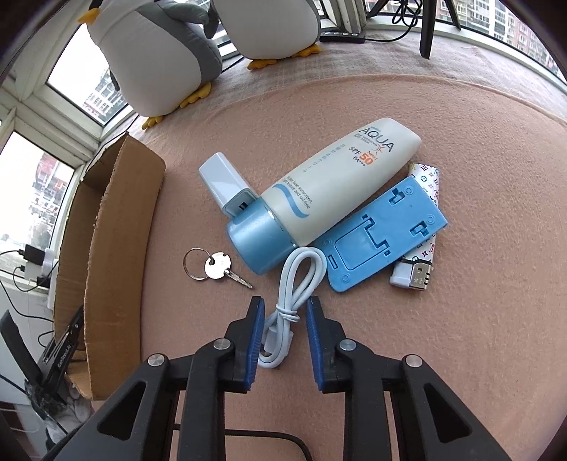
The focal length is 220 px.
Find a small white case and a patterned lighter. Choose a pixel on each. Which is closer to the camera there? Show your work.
Small white case: pixel (226, 184), depth ≈ 13.0 cm
Patterned lighter: pixel (421, 262), depth ≈ 10.4 cm
Compare the depths: 10.4 < 13.0
Closer: patterned lighter
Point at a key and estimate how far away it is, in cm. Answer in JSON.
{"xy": [219, 268], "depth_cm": 15.2}
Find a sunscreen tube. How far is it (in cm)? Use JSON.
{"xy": [319, 198], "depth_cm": 11.4}
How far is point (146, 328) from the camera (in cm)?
16.6
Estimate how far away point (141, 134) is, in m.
0.295
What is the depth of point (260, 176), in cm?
16.6
